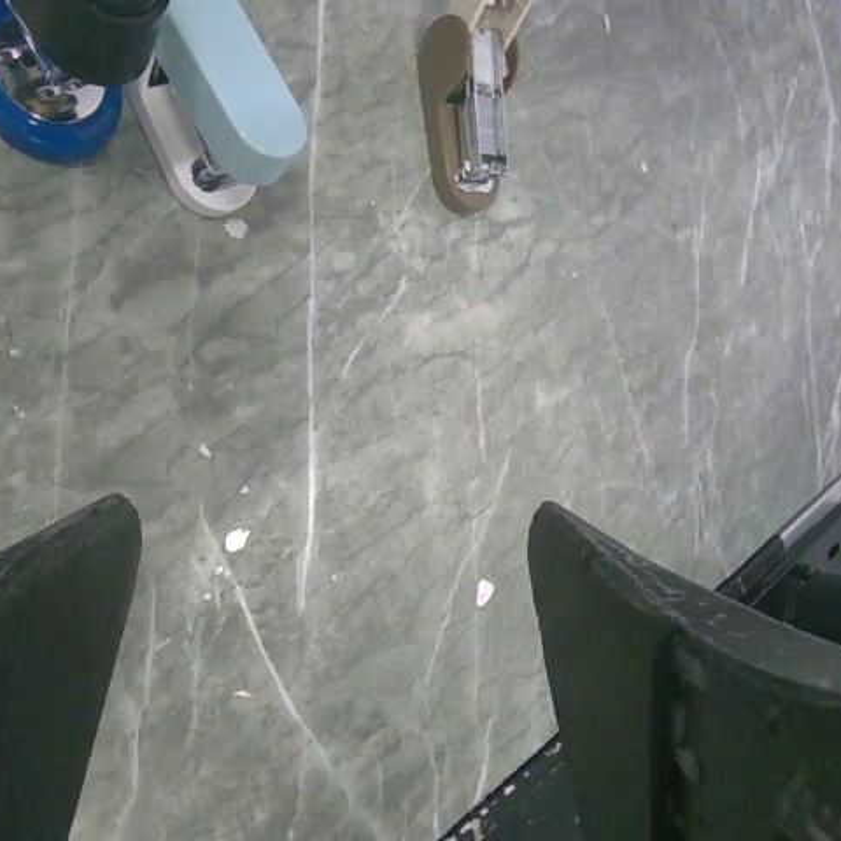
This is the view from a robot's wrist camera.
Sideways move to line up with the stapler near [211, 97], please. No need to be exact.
Something like 3 centimeters to the left.
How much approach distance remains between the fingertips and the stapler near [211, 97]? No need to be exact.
Something like 10 centimeters.
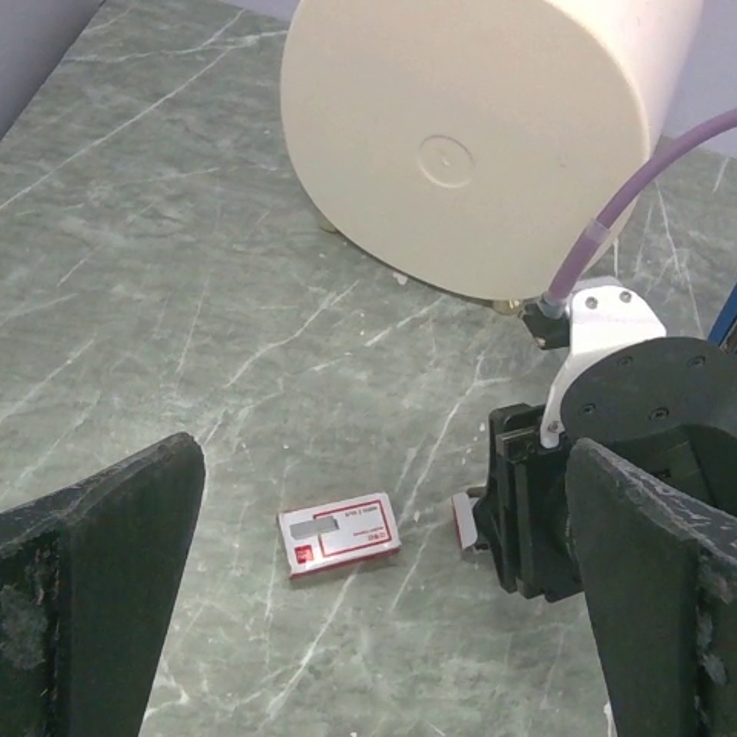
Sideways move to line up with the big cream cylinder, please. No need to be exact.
Something like 4 centimeters to the right.
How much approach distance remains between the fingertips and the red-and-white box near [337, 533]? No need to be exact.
Something like 10 centimeters.
